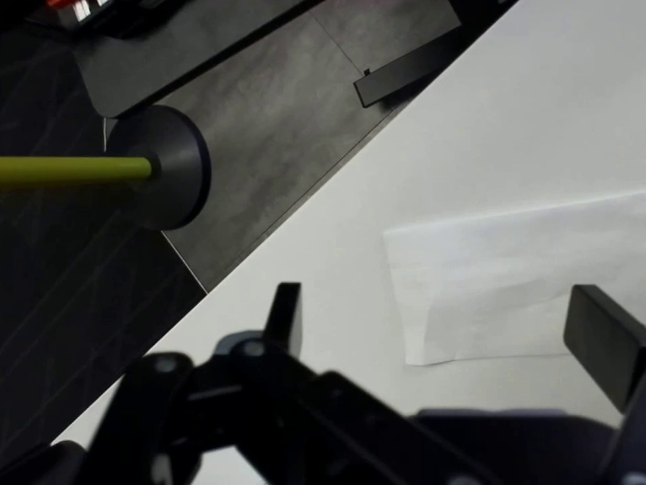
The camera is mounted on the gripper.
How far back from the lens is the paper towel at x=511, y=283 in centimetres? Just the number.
26.8

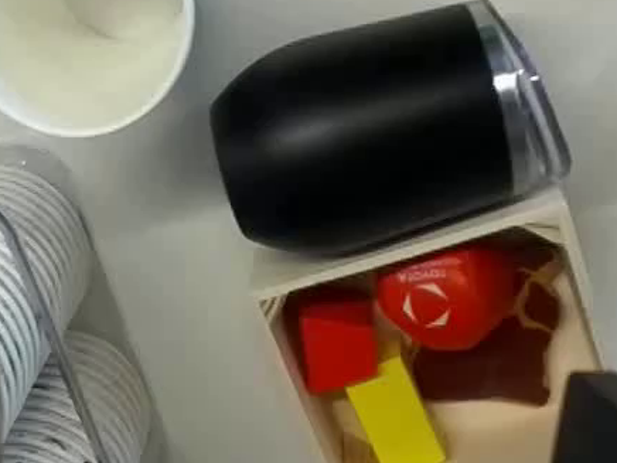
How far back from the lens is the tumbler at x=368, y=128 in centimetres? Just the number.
41.0

